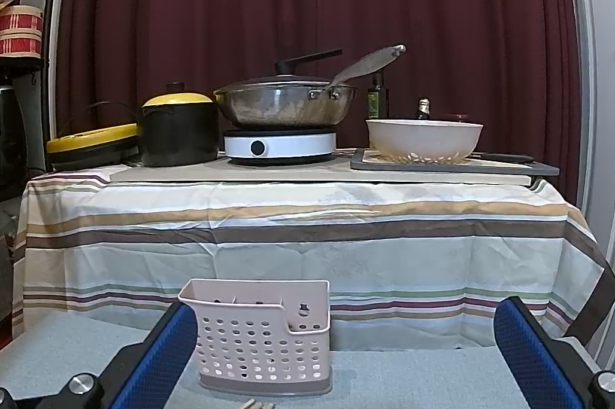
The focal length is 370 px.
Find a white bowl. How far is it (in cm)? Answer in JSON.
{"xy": [400, 140], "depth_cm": 64.8}
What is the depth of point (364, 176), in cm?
65.7
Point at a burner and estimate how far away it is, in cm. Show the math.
Position in the image: (303, 146)
Opposite edges: (225, 147), (335, 146)
Apparent span = √((335 - 225)² + (147 - 146)²) = 110 px
Physical span ≈ 23.2 cm
Depth = focal length × physical span / apparent span = 370 × 23.2 / 110 = 78.0 cm
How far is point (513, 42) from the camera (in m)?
0.919
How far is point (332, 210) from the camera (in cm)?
59.2
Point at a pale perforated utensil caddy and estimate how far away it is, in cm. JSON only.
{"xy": [263, 335], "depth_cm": 41.0}
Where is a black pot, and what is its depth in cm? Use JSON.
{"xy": [180, 124], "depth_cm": 76.0}
